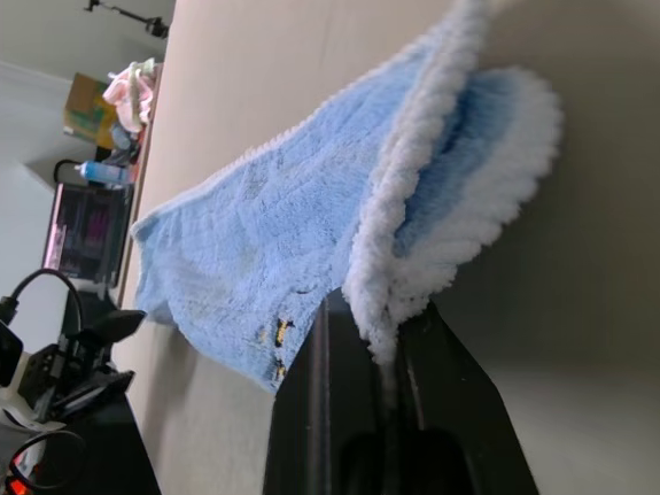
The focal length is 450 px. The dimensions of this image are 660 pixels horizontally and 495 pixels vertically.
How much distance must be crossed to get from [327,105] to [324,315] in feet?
0.338

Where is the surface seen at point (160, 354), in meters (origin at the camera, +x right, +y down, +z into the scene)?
(-0.166, 0.104, 0.438)

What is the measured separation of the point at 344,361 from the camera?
2.55 inches

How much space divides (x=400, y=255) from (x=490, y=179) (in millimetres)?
22

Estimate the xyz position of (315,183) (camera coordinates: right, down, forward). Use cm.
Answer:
(-0.5, -2.1, 15.0)

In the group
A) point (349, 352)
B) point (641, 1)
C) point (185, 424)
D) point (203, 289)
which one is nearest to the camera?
point (349, 352)

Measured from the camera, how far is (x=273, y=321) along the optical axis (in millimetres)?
154

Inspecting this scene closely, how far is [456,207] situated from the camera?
81 mm

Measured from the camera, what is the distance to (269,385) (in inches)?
5.85

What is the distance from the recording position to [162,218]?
1.041 feet

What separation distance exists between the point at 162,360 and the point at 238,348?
0.971ft

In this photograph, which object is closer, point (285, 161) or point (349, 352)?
point (349, 352)

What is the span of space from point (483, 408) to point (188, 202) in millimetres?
243

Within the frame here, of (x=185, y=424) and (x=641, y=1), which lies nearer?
(x=641, y=1)

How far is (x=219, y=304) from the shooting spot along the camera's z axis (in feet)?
0.661

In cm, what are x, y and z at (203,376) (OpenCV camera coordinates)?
(-8.8, 9.0, 31.3)

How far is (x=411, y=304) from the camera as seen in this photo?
2.85 inches

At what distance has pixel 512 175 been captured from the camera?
0.081 meters

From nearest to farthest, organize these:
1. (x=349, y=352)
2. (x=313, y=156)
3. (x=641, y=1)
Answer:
(x=349, y=352) < (x=641, y=1) < (x=313, y=156)

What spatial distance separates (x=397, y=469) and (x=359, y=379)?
0.015 m

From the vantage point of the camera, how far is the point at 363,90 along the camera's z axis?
145 mm

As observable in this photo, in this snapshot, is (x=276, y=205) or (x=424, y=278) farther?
(x=276, y=205)

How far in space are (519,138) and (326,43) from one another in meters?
0.174
